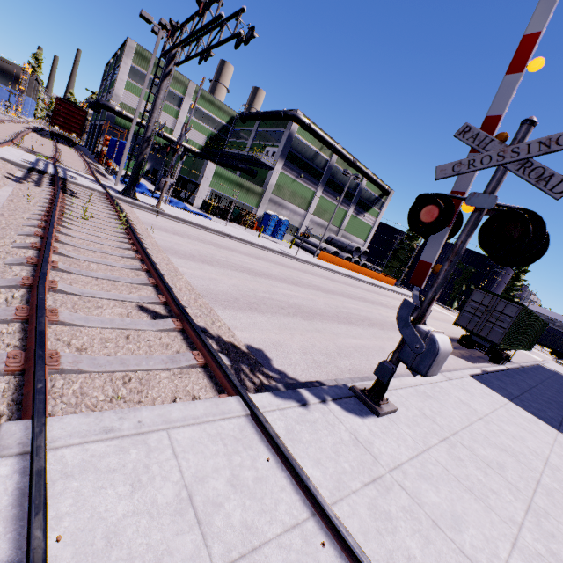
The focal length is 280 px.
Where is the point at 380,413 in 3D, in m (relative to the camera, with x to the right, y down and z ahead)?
(1.67, 2.22, 4.76)

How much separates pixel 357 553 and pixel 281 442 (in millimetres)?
1133

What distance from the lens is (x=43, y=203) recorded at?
8.84 m

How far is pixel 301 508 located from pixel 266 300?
7.01 metres

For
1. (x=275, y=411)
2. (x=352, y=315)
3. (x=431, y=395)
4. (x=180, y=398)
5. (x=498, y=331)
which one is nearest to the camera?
(x=180, y=398)

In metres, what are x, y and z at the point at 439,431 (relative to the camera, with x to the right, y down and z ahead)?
(2.94, 2.79, 5.23)

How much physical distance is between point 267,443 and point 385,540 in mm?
1413

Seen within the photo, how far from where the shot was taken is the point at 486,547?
123 inches

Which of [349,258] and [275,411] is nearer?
[275,411]

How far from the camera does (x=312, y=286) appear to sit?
1577 centimetres

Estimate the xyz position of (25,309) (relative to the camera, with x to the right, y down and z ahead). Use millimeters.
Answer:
(-3369, 365, 3711)

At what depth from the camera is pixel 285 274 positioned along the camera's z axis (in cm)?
1557

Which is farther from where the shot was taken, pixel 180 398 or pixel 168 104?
pixel 168 104

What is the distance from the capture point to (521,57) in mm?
4445

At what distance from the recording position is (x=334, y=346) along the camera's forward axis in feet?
26.4

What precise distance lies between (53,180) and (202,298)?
35.1ft

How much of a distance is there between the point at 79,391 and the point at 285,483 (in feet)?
7.75

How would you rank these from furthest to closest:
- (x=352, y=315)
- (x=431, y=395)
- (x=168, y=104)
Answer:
(x=168, y=104)
(x=352, y=315)
(x=431, y=395)

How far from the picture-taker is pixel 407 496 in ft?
11.0

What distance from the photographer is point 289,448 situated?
3297 mm

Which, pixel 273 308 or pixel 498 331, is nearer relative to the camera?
pixel 273 308

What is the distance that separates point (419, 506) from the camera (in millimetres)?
3285

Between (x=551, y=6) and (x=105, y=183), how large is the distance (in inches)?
811
